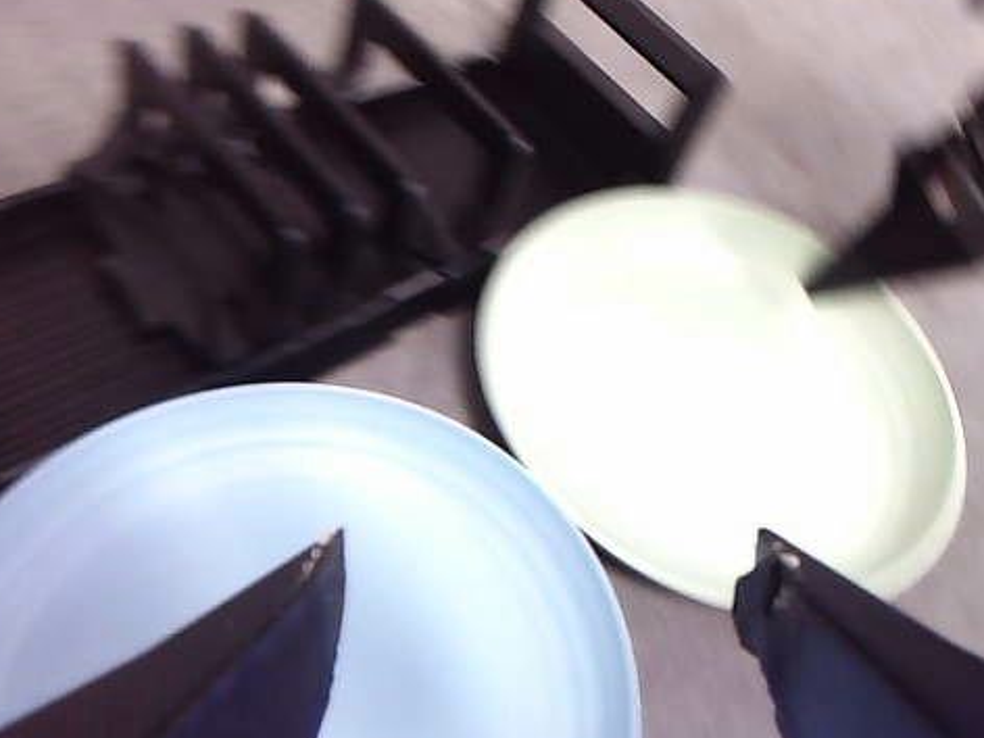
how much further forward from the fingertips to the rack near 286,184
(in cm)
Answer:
Approximately 20cm.
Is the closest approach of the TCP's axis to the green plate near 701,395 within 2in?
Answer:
no
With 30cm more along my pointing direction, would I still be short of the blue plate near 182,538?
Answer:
no
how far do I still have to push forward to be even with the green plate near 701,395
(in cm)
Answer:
Roughly 25cm.
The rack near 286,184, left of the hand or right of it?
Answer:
The rack near 286,184? left.
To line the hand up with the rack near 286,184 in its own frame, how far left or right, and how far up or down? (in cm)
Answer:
Go 9cm left and 2cm up.
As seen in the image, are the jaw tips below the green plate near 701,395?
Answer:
Yes.
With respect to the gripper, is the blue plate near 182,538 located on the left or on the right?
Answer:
Should be left.
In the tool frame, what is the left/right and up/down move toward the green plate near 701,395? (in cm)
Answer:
The gripper should go 6cm right and 8cm down.
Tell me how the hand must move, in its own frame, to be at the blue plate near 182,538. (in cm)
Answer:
Move 12cm left, 9cm down and 15cm forward.
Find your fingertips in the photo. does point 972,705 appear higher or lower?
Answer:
Point 972,705 is lower in the photo.
